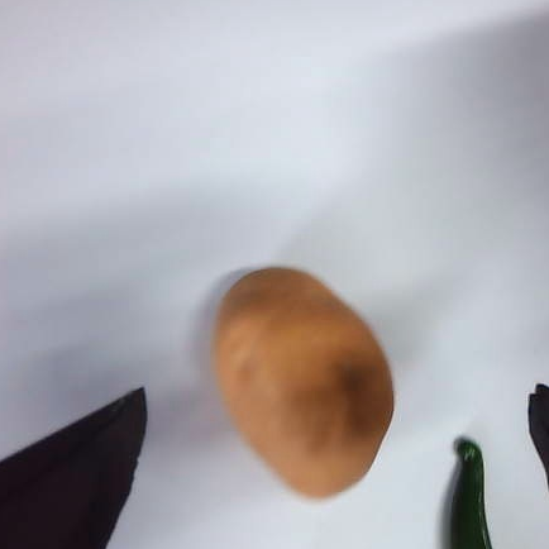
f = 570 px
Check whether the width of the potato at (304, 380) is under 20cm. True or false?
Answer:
True.
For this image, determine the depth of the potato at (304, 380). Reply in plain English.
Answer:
Approximately 20.3cm.
